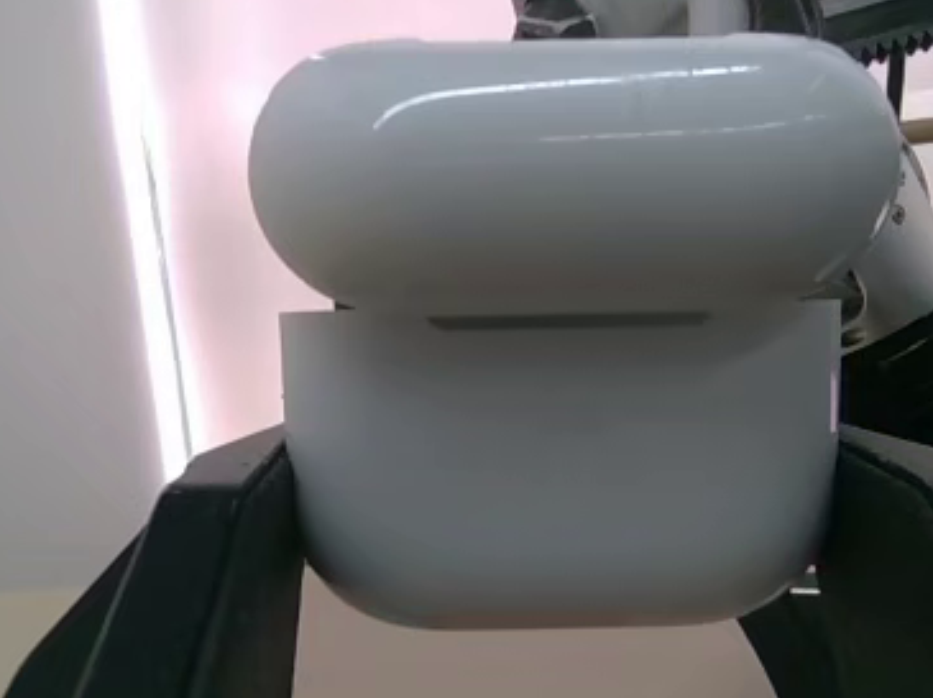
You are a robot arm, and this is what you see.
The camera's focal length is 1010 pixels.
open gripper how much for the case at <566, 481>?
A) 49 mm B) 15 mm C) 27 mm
A)
